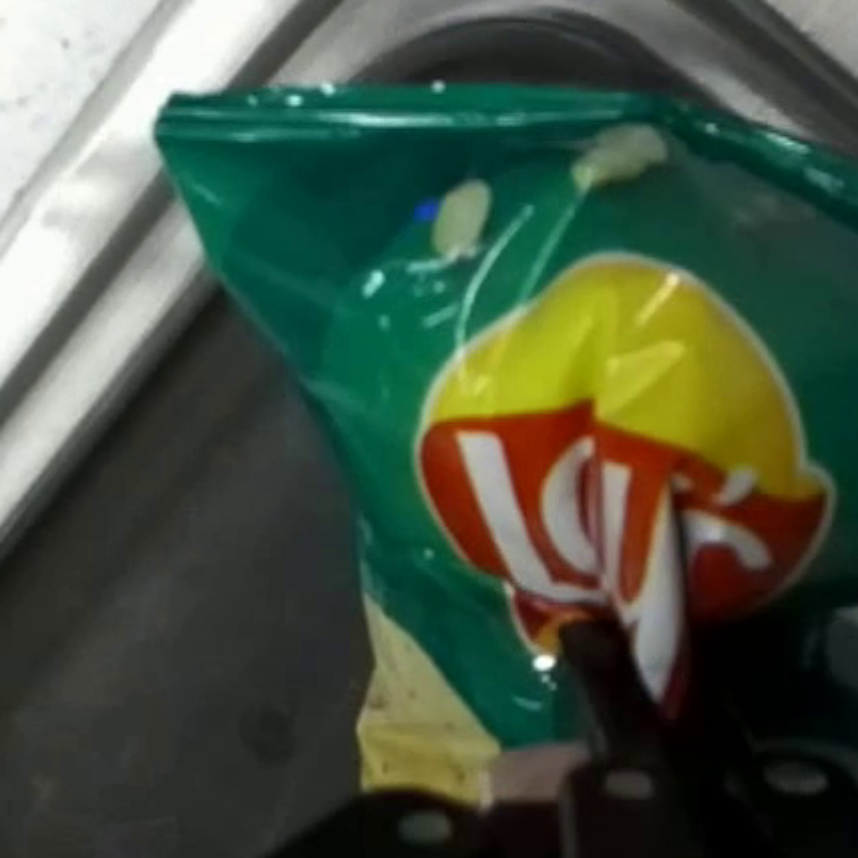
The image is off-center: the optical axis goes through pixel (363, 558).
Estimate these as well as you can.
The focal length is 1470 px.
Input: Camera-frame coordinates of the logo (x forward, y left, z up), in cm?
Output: (14.1, -2.5, 0.7)
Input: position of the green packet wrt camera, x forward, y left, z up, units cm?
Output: (13.9, -3.4, 1.7)
